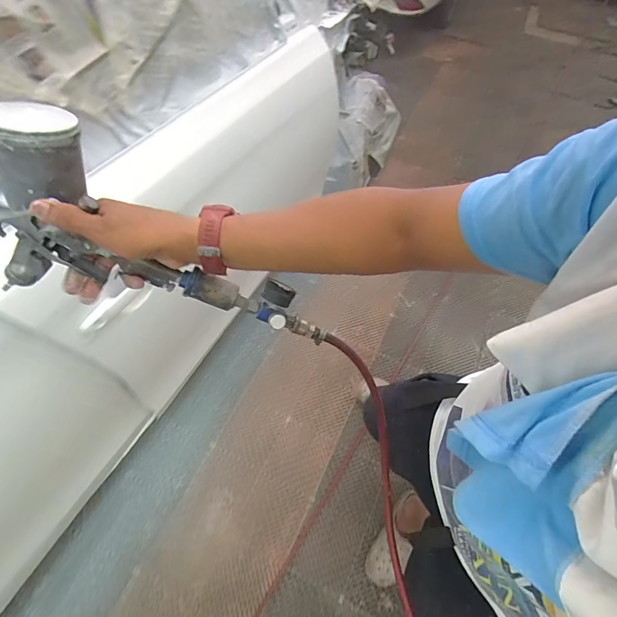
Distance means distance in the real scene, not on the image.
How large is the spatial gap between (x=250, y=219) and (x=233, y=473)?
1197mm

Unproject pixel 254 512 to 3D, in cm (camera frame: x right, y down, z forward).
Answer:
(-17.5, 68.2, 131.8)

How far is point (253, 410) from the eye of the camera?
4.826ft

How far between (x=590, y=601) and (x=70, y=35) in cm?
91.3

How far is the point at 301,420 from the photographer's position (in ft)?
4.764

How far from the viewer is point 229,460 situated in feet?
4.537

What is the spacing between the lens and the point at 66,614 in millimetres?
1200

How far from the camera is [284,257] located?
40.5cm

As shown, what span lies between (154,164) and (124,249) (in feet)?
3.227

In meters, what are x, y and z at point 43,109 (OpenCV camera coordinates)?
(-0.265, -0.202, 0.388)

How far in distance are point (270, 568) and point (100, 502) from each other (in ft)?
1.950

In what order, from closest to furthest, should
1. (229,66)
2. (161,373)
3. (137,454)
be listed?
(229,66) < (161,373) < (137,454)

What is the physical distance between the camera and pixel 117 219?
0.379m

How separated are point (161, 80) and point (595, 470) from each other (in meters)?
0.891

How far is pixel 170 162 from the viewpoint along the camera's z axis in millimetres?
1235

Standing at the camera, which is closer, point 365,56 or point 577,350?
point 577,350

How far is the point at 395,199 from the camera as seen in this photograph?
372 millimetres

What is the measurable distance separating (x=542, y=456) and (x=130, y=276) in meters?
0.421

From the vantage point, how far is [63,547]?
1266mm

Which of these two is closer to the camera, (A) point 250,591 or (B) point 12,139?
(B) point 12,139

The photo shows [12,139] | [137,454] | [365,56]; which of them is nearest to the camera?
[12,139]

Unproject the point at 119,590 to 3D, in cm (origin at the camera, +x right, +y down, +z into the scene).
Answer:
(-56.4, 84.5, 122.5)

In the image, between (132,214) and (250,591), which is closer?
(132,214)
